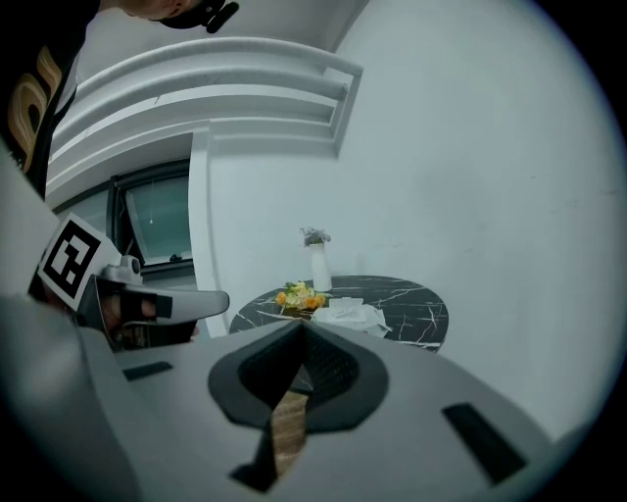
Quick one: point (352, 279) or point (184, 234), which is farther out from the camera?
point (184, 234)
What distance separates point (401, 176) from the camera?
about 0.591 meters
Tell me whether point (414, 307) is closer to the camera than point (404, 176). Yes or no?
yes
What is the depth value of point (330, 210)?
about 1.019 meters
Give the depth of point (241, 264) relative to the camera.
about 0.818 meters
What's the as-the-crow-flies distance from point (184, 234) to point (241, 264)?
about 0.752 meters
